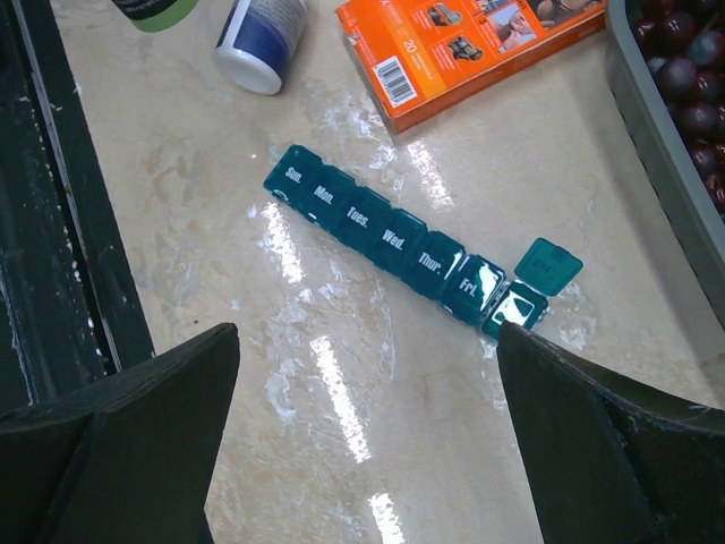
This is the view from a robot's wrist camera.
Query: How far away does the surface at (x=225, y=37) sit from the point where this was shot in cm?
Result: 30.2
Query: What distance is the surface at (x=178, y=102) from the camera at in cm?
Result: 36.0
Query: Which is nearer in depth, the surface at (x=378, y=27) or the surface at (x=708, y=390)?
Result: surface at (x=708, y=390)
Query: distance from the surface at (x=225, y=37) to the surface at (x=178, y=102) in cm?
Result: 8.4
Query: Quick one: the surface at (x=453, y=127) or the surface at (x=97, y=453), which is farther out from the camera?
Result: surface at (x=453, y=127)
Query: How far is the surface at (x=44, y=432) from me, looking through this camera in cm?
Result: 6.1
